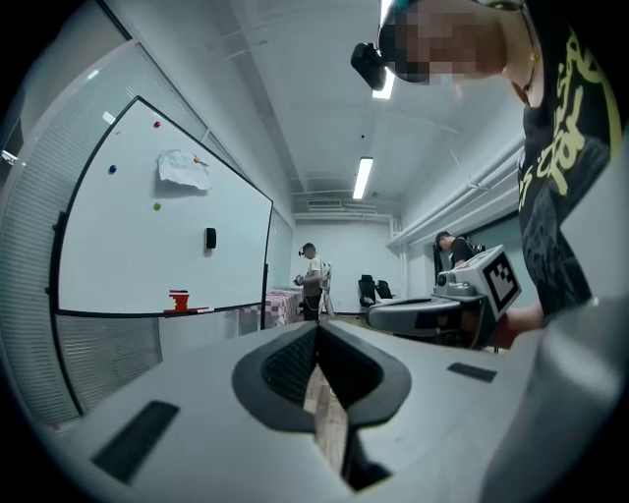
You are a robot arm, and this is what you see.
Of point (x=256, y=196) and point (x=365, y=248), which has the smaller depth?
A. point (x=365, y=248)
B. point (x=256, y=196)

B.

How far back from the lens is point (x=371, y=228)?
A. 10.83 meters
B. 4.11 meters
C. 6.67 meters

B.

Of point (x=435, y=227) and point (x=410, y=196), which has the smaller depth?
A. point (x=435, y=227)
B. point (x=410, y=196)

A.

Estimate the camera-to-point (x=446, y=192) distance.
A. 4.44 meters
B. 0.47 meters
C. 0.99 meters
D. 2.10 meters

D.

